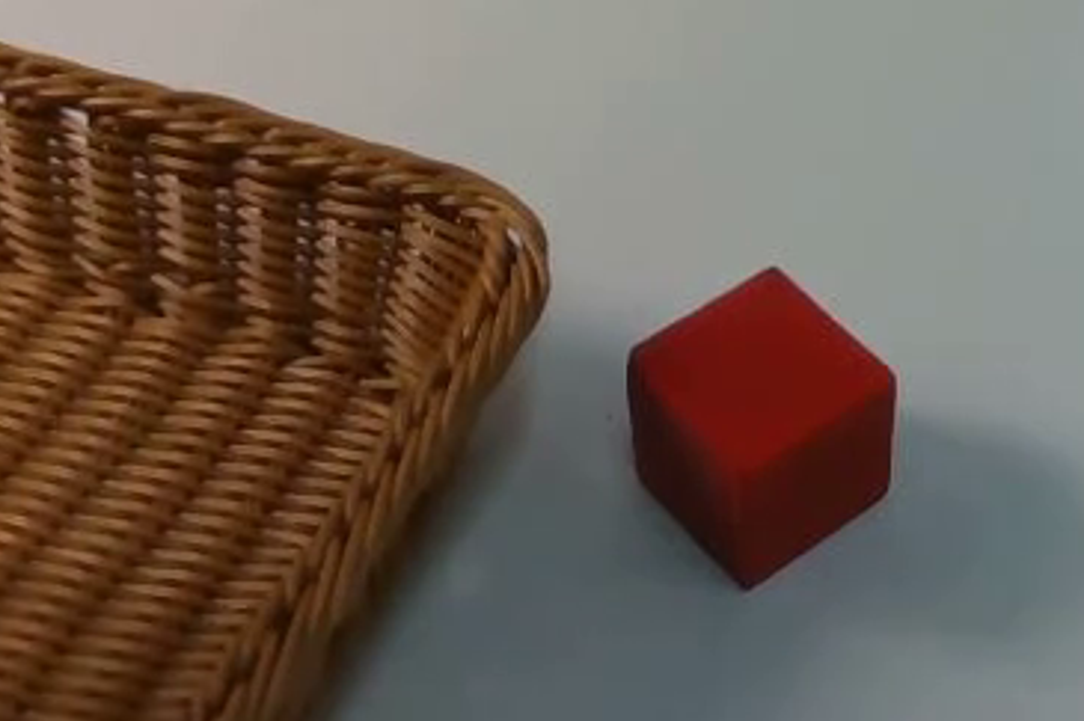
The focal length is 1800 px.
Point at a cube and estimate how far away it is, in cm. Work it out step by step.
Pixel: (761, 425)
Opposite edges: (688, 315), (838, 529)
Span in pixels = sqrt((838 - 688)**2 + (529 - 315)**2) = 261 px
Real span ~ 7.0 cm
Distance = focal length * real span / span in pixels = 1800 * 7.0 / 261 = 48.3 cm
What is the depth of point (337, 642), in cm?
45.4
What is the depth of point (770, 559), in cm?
46.7
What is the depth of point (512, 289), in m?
0.452
